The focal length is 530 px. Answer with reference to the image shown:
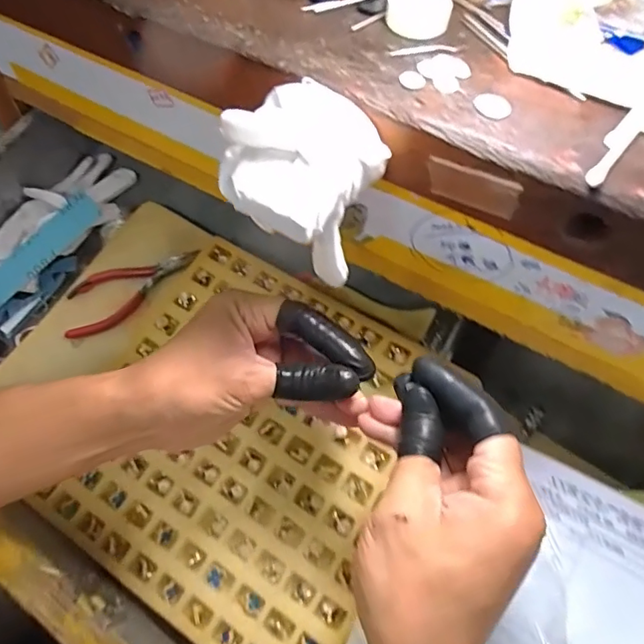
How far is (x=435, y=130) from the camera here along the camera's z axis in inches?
9.33

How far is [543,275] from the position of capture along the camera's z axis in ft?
0.951

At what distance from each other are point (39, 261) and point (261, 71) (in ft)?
1.053

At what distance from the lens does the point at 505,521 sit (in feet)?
0.742

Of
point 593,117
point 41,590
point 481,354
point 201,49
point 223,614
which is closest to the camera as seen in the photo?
point 593,117

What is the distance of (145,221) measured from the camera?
504mm

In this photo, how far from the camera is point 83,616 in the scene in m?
0.326

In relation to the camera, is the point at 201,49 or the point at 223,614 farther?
the point at 223,614

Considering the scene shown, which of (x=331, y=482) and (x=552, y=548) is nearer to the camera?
(x=552, y=548)

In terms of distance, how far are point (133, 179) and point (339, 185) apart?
373 mm

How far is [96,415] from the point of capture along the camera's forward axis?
0.291m

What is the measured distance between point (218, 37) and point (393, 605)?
27.8cm

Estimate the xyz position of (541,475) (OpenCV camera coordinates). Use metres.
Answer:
(0.143, 0.099, 0.356)

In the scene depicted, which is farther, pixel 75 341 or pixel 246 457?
pixel 75 341

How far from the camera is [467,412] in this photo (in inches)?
10.18

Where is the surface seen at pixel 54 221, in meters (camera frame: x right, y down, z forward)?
(-0.243, -0.093, 0.474)

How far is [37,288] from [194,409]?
0.304 m

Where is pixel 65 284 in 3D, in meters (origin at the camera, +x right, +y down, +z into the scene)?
(-0.245, -0.037, 0.502)

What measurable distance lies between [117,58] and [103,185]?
0.773 ft

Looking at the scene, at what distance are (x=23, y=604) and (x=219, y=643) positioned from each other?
0.412 ft

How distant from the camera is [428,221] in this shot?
0.304 metres

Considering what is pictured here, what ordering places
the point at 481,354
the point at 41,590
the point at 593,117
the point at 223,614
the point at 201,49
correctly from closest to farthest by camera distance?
the point at 593,117 < the point at 201,49 < the point at 41,590 < the point at 223,614 < the point at 481,354

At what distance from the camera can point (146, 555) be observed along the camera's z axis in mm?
390
